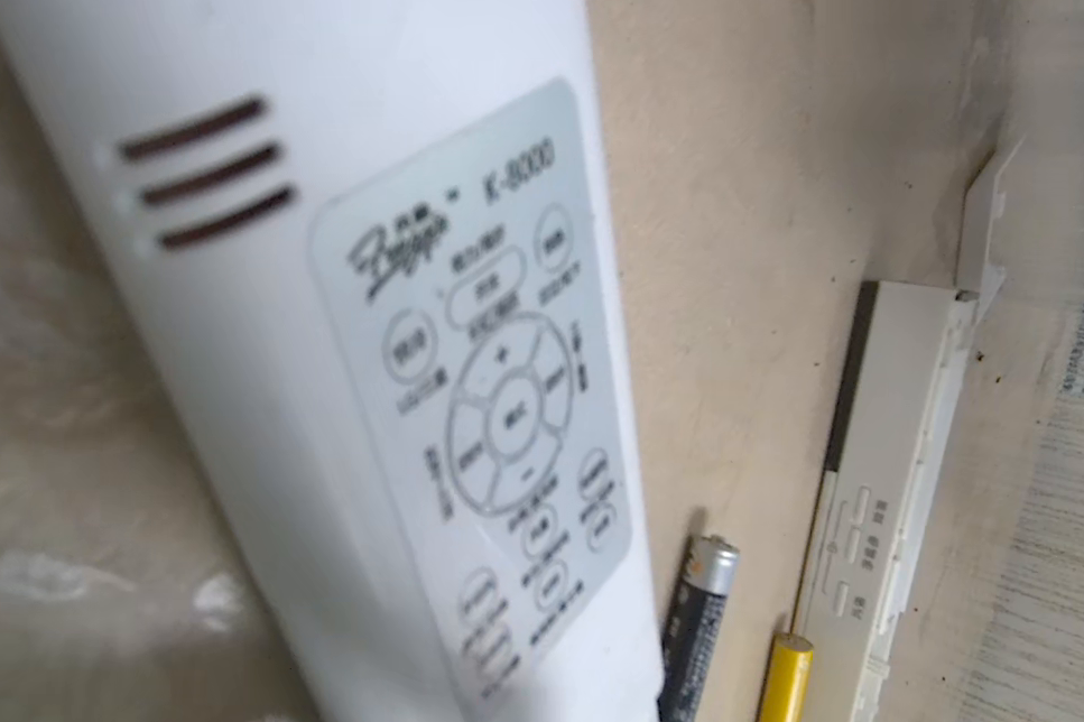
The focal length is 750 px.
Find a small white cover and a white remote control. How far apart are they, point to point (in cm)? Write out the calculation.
Small white cover: at (985, 228), depth ≈ 26.8 cm
White remote control: at (350, 297), depth ≈ 6.1 cm
Gap in the image plane ≈ 20.7 cm
Depth gap = 26.8 - 6.1 = 20.7 cm
Total distance = sqrt(gap in the image plane^2 + depth gap^2) = sqrt(20.7^2 + 20.7^2) = 29.3 cm
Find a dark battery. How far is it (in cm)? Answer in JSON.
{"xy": [694, 633], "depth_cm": 15.8}
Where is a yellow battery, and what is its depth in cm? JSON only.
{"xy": [784, 693], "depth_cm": 21.7}
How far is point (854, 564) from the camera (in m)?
0.213
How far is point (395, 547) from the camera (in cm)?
7.2
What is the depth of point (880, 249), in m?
0.211
